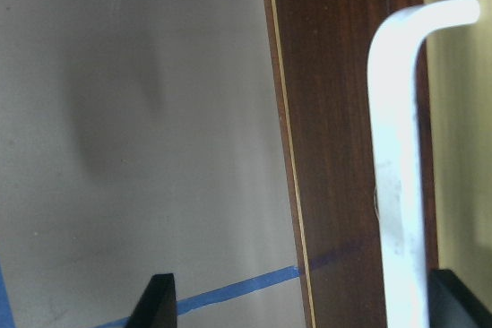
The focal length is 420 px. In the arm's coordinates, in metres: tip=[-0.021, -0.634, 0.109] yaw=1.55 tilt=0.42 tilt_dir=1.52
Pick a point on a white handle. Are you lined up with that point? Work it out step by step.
White handle: at (401, 35)
Going straight down, the gripper lands at: (213, 201)
Error right in the image ~ 0.011 m
Error up in the image ~ 0.088 m
Image right, in the arm's axes = (cos(yaw), sin(yaw)) = (cos(1.55), sin(1.55)) = (0.021, 1.000)
Image up, in the arm's axes = (-sin(yaw), cos(yaw)) = (-1.000, 0.021)
Move = error right * image right + error up * image up = 0.011 * (0.021, 1.000) + 0.088 * (-1.000, 0.021) = (-0.088, 0.013) m
New position = tip + move = (-0.021, -0.634) + (-0.088, 0.013) = (-0.109, -0.621) m
Distance to move = sqrt((-0.088)**2 + 0.013**2) = 0.089 m
Lined up (within 0.02 m)? 0.089 >= 0.02, so no
